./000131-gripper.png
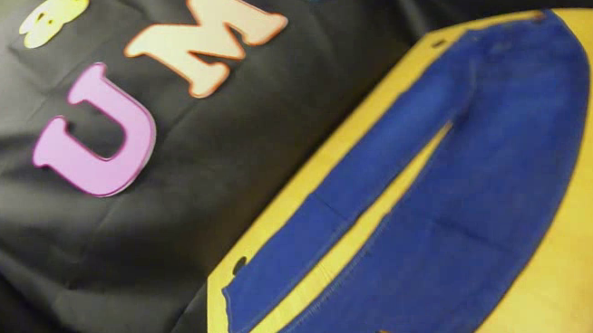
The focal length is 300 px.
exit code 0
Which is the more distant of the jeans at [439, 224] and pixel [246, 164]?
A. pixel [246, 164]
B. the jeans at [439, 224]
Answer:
A. pixel [246, 164]
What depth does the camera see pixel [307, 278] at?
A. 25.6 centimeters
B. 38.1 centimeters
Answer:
B. 38.1 centimeters
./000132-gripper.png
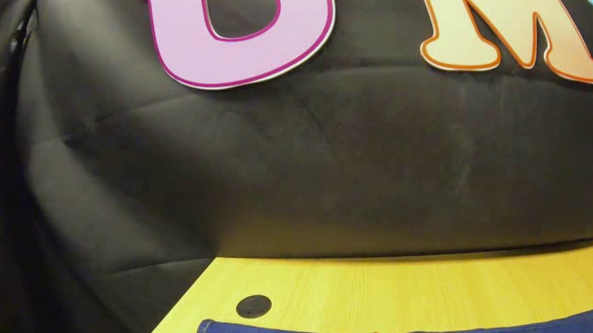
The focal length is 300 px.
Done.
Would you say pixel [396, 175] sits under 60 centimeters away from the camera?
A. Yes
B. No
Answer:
A. Yes
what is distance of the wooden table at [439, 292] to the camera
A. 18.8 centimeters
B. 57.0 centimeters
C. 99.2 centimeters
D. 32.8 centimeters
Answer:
D. 32.8 centimeters
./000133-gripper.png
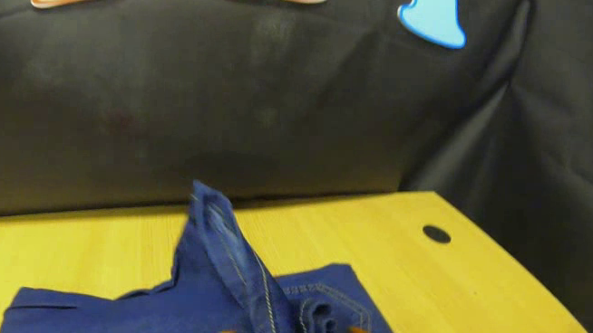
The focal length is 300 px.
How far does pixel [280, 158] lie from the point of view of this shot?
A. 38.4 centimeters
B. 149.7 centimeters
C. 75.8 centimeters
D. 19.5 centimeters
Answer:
A. 38.4 centimeters
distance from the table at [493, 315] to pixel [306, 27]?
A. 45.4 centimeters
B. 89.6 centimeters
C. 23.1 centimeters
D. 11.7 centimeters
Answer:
A. 45.4 centimeters
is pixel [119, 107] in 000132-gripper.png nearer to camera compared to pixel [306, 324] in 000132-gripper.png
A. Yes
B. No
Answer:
B. No
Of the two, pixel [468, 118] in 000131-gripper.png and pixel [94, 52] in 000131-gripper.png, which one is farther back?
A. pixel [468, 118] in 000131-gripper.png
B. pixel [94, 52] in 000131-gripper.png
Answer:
B. pixel [94, 52] in 000131-gripper.png
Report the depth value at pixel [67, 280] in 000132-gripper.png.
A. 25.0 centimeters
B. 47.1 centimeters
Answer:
B. 47.1 centimeters
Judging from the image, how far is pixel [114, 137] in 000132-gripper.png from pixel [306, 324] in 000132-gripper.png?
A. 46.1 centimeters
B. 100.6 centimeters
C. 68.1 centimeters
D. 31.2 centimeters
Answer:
A. 46.1 centimeters
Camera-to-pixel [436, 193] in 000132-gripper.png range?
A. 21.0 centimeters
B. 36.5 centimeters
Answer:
B. 36.5 centimeters
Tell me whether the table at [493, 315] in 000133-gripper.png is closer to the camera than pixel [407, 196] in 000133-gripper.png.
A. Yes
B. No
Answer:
A. Yes
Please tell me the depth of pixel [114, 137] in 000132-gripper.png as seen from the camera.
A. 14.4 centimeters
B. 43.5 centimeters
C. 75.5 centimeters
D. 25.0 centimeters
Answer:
B. 43.5 centimeters
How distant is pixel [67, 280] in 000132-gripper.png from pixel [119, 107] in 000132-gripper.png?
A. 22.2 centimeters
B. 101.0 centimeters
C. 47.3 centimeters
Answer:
C. 47.3 centimeters
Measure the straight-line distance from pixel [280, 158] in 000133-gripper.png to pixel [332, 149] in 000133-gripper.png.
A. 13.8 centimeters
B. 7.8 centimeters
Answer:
B. 7.8 centimeters
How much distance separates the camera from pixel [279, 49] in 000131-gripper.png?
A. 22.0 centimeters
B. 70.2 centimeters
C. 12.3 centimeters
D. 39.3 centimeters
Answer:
B. 70.2 centimeters
